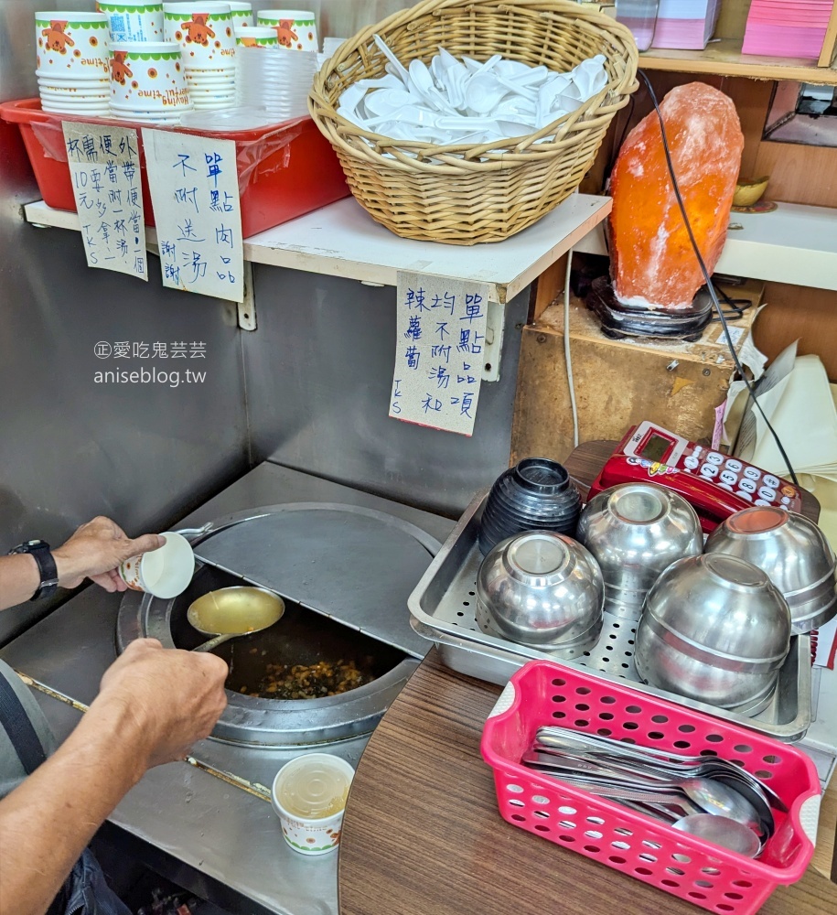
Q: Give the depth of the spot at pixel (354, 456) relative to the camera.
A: 148.2 cm
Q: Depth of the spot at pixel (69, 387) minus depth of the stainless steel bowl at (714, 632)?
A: 36.8 cm
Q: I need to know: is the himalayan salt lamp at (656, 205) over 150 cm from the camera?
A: no
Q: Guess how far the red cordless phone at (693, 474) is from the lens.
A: 105.4 cm
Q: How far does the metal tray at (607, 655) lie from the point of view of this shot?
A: 91.6 cm
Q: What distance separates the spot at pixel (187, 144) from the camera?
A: 95.3 cm
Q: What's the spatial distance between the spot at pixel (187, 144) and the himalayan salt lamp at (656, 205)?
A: 50.0 cm
